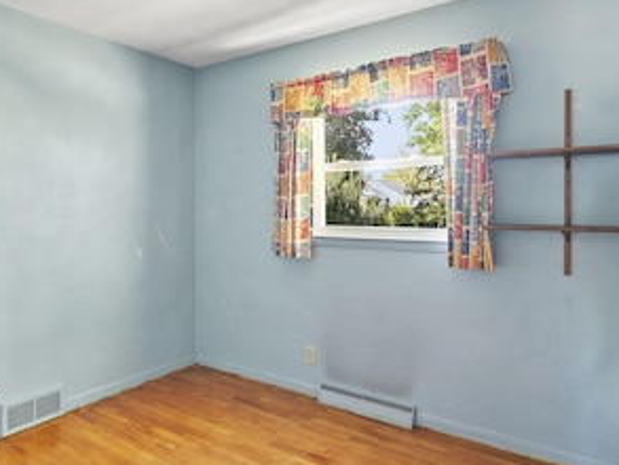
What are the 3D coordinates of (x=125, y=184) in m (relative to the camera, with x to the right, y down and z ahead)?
(-1.33, -0.34, 3.26)

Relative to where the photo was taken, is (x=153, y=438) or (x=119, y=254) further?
(x=119, y=254)

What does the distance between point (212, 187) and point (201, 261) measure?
60 centimetres

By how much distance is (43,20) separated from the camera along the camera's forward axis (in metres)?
2.62

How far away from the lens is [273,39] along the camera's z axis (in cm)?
323

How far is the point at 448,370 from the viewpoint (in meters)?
2.95

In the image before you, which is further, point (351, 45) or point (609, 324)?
point (351, 45)

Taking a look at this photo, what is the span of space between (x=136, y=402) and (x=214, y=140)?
6.46 feet

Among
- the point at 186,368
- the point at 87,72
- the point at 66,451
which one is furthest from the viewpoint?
the point at 186,368

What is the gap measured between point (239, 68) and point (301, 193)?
1114mm

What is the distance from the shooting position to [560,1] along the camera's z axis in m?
2.59

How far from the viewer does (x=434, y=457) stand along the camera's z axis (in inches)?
106

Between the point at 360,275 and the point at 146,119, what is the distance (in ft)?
6.10

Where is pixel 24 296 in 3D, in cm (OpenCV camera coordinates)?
(-168, 37, 261)

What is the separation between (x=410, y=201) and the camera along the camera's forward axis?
124 inches

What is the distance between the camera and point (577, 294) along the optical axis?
2.63 m

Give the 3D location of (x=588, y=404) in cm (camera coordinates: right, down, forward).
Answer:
(125, 80, 263)

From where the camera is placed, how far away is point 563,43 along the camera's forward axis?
2595 millimetres

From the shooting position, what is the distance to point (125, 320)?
330 centimetres

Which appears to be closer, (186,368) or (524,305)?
(524,305)

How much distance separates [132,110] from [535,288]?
268cm

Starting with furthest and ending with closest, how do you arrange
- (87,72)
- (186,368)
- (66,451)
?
(186,368), (87,72), (66,451)

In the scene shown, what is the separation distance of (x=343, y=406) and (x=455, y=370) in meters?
0.72
